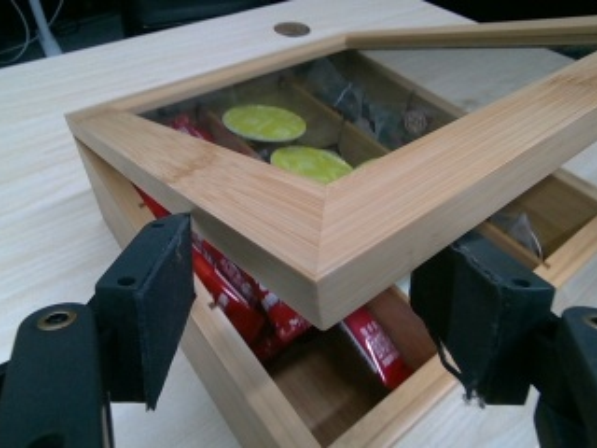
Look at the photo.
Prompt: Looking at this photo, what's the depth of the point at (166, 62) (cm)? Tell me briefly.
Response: Roughly 45.5 cm.

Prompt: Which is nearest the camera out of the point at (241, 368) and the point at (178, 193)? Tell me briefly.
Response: The point at (178, 193) is in front.

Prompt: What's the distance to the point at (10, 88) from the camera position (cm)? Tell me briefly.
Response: Around 39.3 cm.

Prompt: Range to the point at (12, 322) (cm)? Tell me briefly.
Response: Roughly 22.7 cm.

